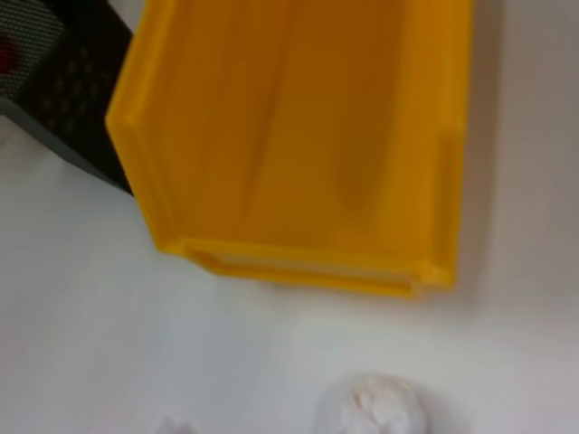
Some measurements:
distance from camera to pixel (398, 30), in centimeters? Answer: about 34.7 cm
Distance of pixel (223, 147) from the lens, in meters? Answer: about 0.296 m
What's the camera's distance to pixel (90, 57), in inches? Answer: about 11.1 in
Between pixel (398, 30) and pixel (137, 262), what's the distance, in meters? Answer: about 0.217 m
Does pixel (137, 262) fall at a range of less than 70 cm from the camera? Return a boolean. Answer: true
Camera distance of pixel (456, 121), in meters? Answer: about 0.203 m
